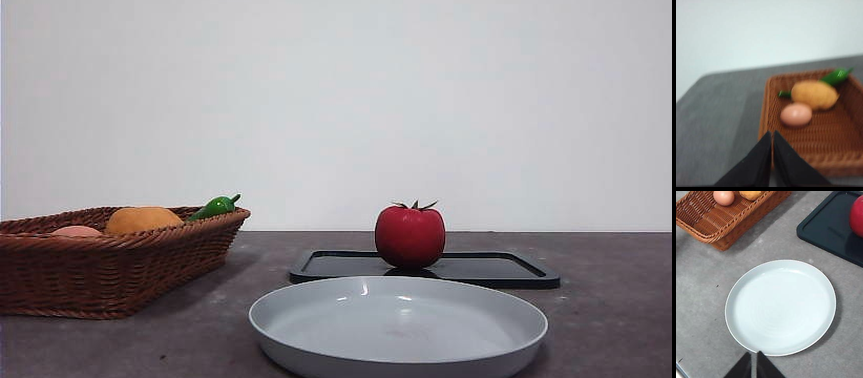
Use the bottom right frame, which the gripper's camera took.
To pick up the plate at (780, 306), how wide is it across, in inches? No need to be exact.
Approx. 7 inches.
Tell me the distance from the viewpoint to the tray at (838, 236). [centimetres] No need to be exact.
Approx. 43 centimetres.
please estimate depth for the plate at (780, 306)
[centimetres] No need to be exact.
Approx. 39 centimetres.
